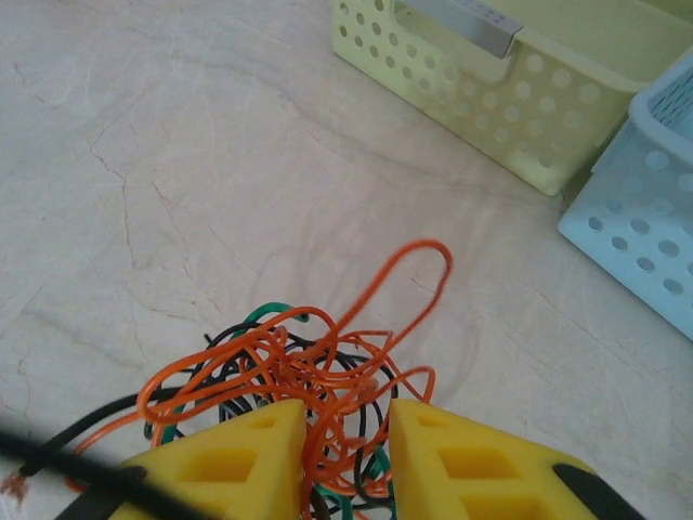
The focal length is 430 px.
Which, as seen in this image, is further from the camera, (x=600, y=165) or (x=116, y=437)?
(x=600, y=165)

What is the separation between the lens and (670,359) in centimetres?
20.4

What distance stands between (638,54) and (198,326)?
38.2 cm

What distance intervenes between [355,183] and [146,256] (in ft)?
0.395

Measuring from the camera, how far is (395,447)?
0.085 metres

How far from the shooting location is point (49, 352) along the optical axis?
0.187 m

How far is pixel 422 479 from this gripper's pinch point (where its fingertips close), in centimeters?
3.4

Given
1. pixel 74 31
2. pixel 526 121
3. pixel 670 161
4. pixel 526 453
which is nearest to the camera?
pixel 526 453

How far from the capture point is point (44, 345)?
0.188 m

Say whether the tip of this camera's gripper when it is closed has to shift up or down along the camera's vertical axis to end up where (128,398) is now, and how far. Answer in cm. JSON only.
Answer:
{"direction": "down", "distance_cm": 2.2}

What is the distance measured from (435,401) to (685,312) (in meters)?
0.127

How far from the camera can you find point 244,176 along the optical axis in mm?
247

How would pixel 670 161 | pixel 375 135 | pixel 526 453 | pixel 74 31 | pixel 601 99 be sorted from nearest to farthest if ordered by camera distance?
pixel 526 453, pixel 670 161, pixel 601 99, pixel 375 135, pixel 74 31

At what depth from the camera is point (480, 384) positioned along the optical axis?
19.2cm

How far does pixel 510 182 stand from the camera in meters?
0.257

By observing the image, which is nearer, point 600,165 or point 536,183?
point 600,165

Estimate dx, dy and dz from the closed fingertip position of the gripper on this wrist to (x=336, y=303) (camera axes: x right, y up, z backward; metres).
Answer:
(-0.004, 0.014, -0.115)

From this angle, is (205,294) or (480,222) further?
(480,222)

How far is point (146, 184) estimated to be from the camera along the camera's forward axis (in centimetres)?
23.9

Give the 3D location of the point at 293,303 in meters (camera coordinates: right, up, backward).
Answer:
(-0.023, -0.021, -0.207)

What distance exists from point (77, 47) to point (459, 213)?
28.9 centimetres

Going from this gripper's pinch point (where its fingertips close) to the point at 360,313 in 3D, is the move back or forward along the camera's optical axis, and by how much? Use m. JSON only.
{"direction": "forward", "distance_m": 0.114}

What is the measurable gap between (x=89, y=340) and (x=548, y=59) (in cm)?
24.4

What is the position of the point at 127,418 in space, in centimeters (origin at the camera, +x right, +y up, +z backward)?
(-8.4, -6.2, -16.6)

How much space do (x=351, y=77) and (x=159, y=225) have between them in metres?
0.169

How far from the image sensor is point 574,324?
21.1cm

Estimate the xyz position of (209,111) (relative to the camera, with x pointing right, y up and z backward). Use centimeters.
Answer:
(-8.5, 9.7, -27.3)
